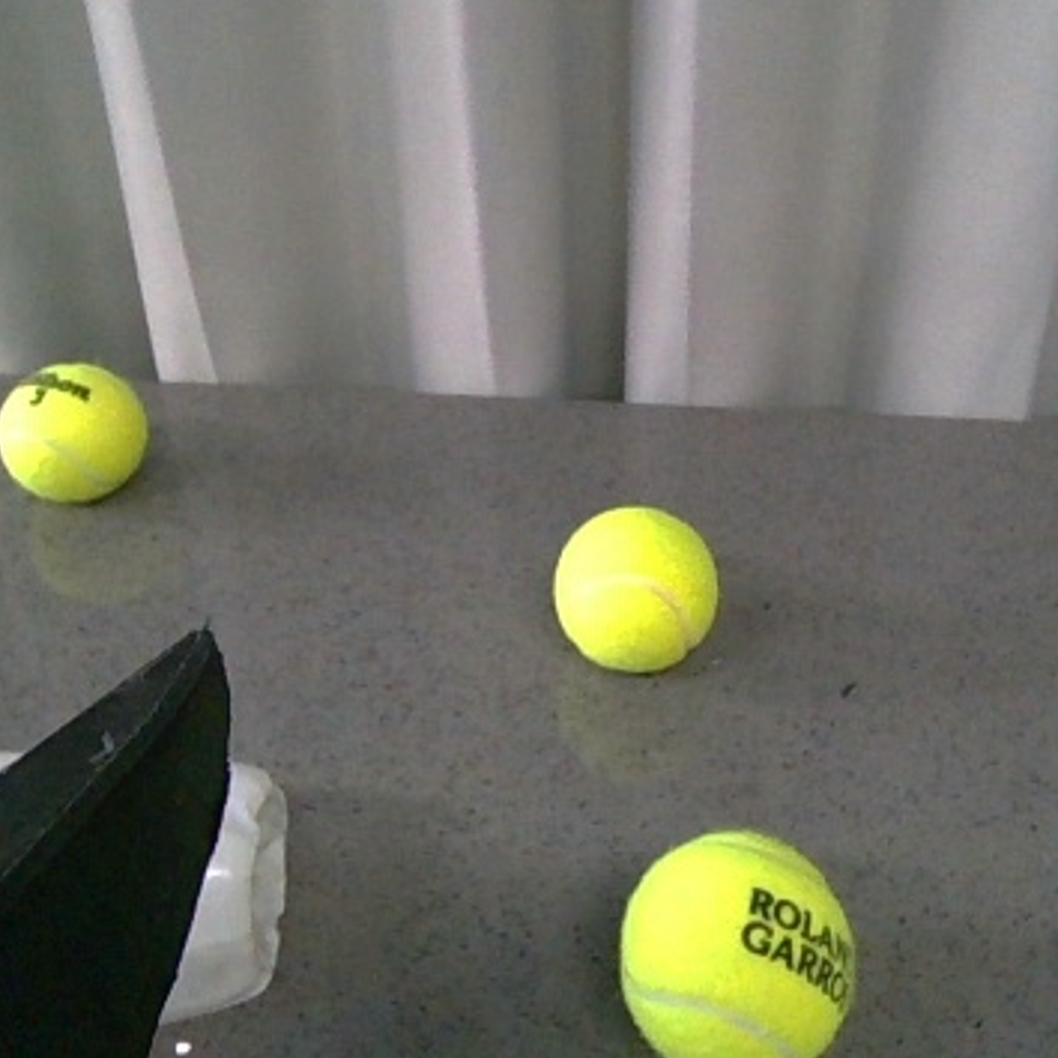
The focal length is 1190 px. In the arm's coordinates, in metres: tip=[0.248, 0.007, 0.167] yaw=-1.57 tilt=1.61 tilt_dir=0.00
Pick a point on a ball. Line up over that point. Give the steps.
Ball: pixel (736, 936)
Spot straight below the gripper: below the image
Offset right in the image: about 0.020 m
Offset up in the image: about 0.136 m
Image right, in the arm's axes = (cos(yaw), sin(yaw)) = (cos(-1.57), sin(-1.57)) = (0.001, -1.000)
Image up, in the arm's axes = (-sin(yaw), cos(yaw)) = (1.000, 0.001)
Move = offset right * image right + offset up * image up = 0.020 * (0.001, -1.000) + 0.136 * (1.000, 0.001) = (0.136, -0.020) m
Goal = tip + move = (0.248, 0.007) + (0.136, -0.020) = (0.384, -0.013) m
Length of the move = sqrt(0.136^2 + (-0.020)^2) = 0.137 m
Lined up already (within 0.02 m)? 0.137 >= 0.02, so no
